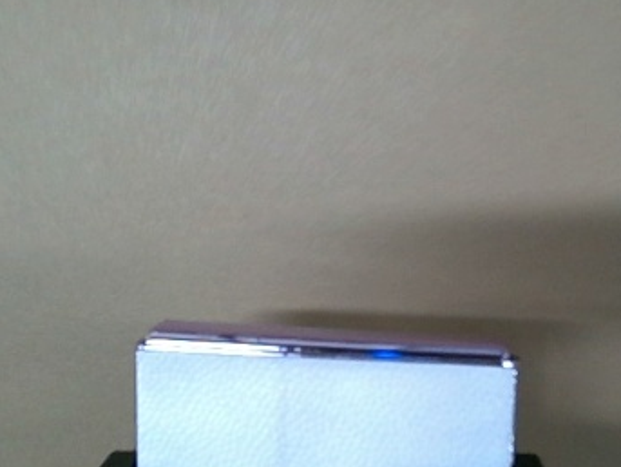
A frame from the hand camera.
Question: Point [290, 183] vs the phone located at [324, 460]: is the first one farther from the camera?
[a] No
[b] Yes
Answer: [b]

Question: what depth is point [455, 169] at
[a] 23 inches
[b] 4 inches
[c] 7 inches
[d] 13 inches
Answer: [c]

Question: If you measured from the camera, would point [91, 449] or point [536, 156] be closer?
[a] point [91, 449]
[b] point [536, 156]
Answer: [b]

Question: Which would the camera see as farther away: point [257, 399] or point [306, 209]?
[a] point [306, 209]
[b] point [257, 399]
Answer: [a]

Question: how far point [536, 156] from point [257, 399]
[a] 7 inches
[b] 3 inches
[c] 24 inches
[d] 13 inches
Answer: [b]

Question: distance from point [455, 169] to the phone located at [324, 460]?
[a] 3 inches
[b] 5 inches
[c] 13 inches
[d] 8 inches
Answer: [a]

Question: Work out how far point [460, 303] is from the camera's viewpoint.
[a] 25 inches
[b] 4 inches
[c] 13 inches
[d] 7 inches
Answer: [d]

